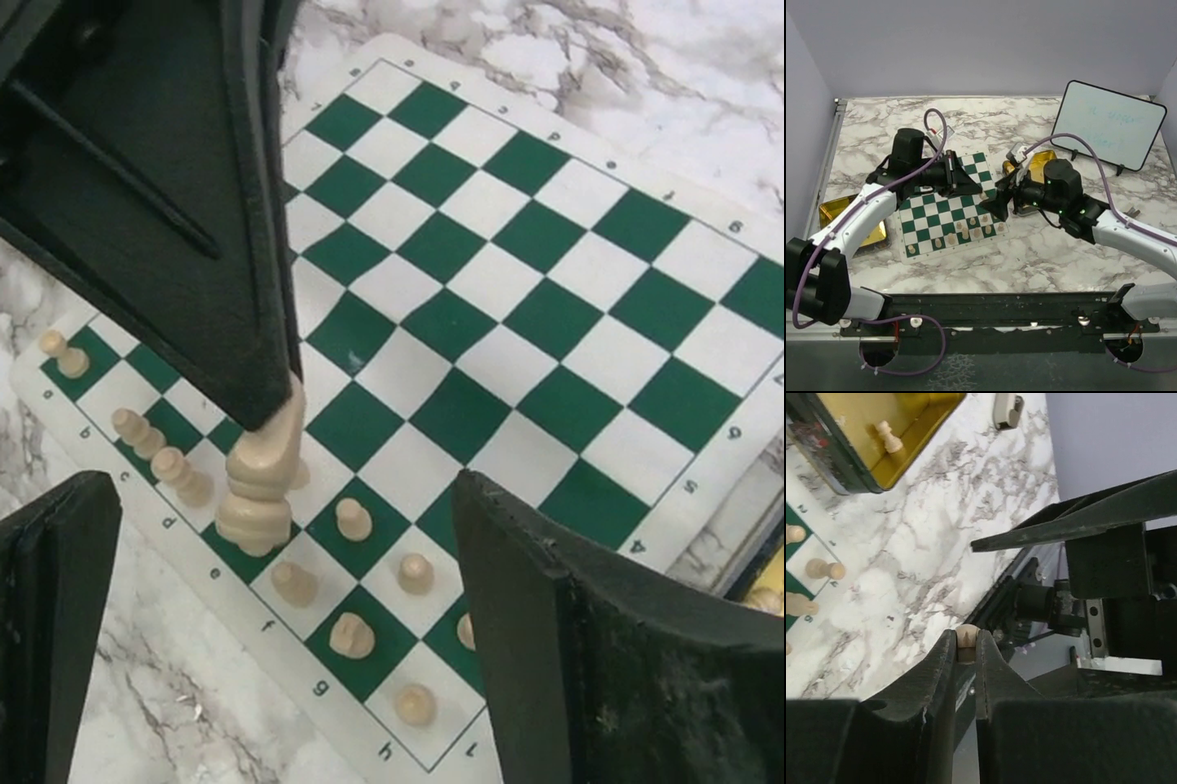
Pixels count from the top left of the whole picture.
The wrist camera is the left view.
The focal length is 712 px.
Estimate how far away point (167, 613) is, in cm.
33.9
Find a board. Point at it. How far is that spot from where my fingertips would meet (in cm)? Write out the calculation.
Where the fingertips would meet: at (282, 486), depth ≈ 14.9 cm
Board: at (575, 278), depth ≈ 36.9 cm
Ahead = object depth − fingertip depth = 36.9 − 14.9 = 22.0 cm
Right of the fingertips ≈ 14.5 cm
Down from the fingertips ≈ -8.0 cm
Straight-line distance = √(ahead² + right² + down²) = √(22.0² + 14.5² + (-8.0)²) = 27.5 cm
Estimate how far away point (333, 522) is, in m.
0.34
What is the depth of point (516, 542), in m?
0.11
